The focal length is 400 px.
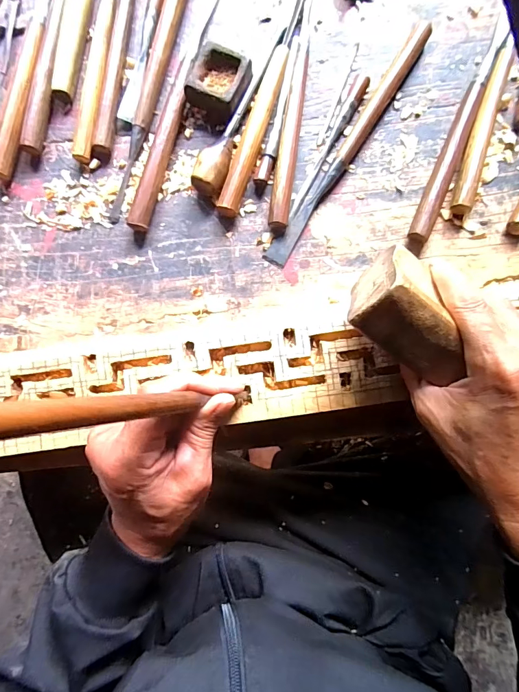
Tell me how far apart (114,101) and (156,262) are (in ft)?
0.503

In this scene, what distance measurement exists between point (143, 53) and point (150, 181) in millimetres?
131

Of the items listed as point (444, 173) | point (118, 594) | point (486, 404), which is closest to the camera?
point (486, 404)

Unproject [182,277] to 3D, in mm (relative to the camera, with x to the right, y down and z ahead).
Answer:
(-69, -61, 357)

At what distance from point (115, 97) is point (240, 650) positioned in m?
0.448

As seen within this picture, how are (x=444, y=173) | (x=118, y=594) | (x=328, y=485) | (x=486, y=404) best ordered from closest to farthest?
(x=486, y=404), (x=118, y=594), (x=444, y=173), (x=328, y=485)

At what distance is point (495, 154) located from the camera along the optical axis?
1.186 ft

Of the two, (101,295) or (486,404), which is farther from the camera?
(101,295)

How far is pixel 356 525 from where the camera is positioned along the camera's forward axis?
0.430m

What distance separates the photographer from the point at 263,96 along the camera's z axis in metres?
0.356

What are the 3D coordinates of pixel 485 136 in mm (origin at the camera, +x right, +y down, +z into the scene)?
(198, -184, 349)

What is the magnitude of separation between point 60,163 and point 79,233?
71mm

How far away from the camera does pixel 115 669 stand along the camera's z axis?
289mm

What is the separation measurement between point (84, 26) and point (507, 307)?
44.0cm

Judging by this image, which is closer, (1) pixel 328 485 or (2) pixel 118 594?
(2) pixel 118 594

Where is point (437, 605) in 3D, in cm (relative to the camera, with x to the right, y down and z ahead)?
(18.3, 26.7, 40.8)

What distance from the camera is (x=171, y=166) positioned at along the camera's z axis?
0.365 meters

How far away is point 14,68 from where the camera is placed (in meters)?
0.365

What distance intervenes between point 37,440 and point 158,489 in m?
0.133

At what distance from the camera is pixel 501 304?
262 millimetres

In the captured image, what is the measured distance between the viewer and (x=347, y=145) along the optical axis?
351mm

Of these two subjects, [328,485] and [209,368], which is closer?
[209,368]

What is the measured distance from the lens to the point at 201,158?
34.0cm
